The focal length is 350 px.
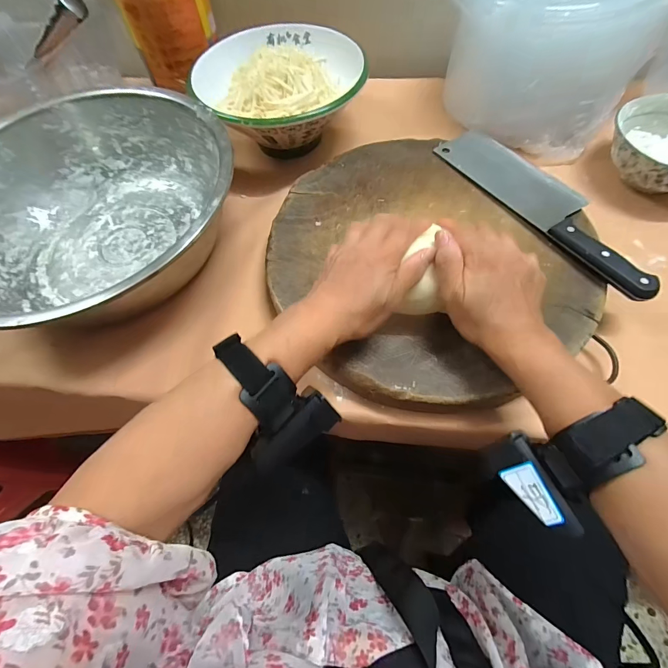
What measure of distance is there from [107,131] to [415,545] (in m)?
1.049

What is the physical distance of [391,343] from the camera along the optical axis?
0.336 metres

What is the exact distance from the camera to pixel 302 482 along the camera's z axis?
46.6 centimetres

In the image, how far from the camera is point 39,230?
472 millimetres

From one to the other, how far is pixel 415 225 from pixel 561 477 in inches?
8.70

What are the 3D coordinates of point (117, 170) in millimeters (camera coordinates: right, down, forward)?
(-315, -238, 509)

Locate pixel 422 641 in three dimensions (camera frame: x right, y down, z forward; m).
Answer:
(0.064, 0.224, 0.255)

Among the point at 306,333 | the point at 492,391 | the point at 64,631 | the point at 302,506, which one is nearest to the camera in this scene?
the point at 64,631

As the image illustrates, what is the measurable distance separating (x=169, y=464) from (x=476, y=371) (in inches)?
10.22

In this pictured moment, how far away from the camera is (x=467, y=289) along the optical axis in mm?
272

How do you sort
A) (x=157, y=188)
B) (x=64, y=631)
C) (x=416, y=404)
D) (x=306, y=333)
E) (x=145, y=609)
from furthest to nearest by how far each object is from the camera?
(x=157, y=188) > (x=416, y=404) > (x=306, y=333) > (x=145, y=609) > (x=64, y=631)

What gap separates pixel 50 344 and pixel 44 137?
279 mm

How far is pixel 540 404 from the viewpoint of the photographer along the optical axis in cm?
25.0

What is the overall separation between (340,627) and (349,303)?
0.251 meters

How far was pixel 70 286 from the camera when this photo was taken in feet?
1.452

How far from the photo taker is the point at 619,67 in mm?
432

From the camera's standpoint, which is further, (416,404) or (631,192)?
(631,192)

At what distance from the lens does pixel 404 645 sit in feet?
0.854

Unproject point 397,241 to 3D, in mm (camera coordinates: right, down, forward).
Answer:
(53, -78, 294)

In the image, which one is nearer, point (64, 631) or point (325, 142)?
point (64, 631)

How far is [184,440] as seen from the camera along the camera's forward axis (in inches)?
8.59

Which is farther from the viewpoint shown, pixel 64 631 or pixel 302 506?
pixel 302 506

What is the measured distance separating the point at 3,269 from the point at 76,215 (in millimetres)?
119
